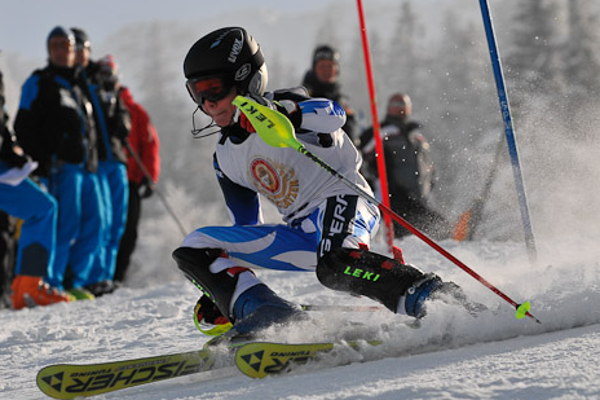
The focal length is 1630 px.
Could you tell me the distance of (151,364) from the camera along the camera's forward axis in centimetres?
610

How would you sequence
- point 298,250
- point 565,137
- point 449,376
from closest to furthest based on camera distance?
point 449,376, point 298,250, point 565,137

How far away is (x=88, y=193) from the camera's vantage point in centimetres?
1603

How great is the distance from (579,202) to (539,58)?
45.0 meters

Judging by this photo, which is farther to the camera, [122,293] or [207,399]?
[122,293]

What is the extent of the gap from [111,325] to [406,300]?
14.3ft

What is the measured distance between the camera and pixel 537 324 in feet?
20.9

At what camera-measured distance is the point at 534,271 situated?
8.41 meters

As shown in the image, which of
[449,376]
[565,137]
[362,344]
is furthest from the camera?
[565,137]

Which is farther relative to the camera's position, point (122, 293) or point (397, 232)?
point (397, 232)

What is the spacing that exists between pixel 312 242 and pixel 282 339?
1.41 metres

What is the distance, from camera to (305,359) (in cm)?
591

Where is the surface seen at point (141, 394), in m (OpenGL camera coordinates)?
(-0.58, -0.71, -5.93)

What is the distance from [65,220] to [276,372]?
9.95 meters

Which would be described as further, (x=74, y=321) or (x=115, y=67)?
(x=115, y=67)

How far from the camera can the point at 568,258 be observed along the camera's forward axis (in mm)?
9459

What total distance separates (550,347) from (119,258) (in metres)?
14.4

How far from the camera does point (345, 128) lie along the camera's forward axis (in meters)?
18.0

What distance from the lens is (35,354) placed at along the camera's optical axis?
8.71 m

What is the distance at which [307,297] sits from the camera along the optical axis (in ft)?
36.9

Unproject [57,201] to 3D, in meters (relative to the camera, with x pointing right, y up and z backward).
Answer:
(-2.32, -0.01, -15.62)

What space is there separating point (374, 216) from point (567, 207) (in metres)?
7.61

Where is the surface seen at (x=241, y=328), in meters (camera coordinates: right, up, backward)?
(-0.24, -0.52, -6.60)
